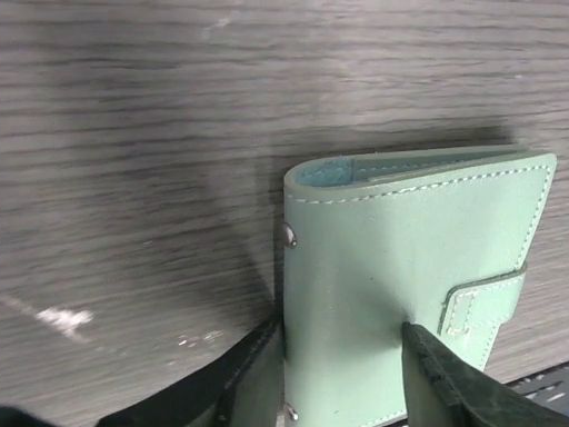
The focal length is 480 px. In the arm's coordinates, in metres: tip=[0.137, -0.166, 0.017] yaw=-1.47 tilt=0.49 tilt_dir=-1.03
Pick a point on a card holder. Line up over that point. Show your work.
Card holder: pixel (411, 222)
Where the gripper would land: (337, 327)
Error right in the image ≈ 0.015 m
Error up in the image ≈ 0.042 m
Image right, in the arm's axes = (cos(yaw), sin(yaw)) = (cos(-1.47), sin(-1.47)) = (0.101, -0.995)
Image up, in the arm's axes = (-sin(yaw), cos(yaw)) = (0.995, 0.101)
Move = error right * image right + error up * image up = 0.015 * (0.101, -0.995) + 0.042 * (0.995, 0.101) = (0.043, -0.011) m
Target = tip + move = (0.137, -0.166) + (0.043, -0.011) = (0.180, -0.177) m
Length of the move = sqrt(0.043^2 + (-0.011)^2) = 0.044 m
Lined up before moving (within 0.02 m)? 0.044 >= 0.02, so no
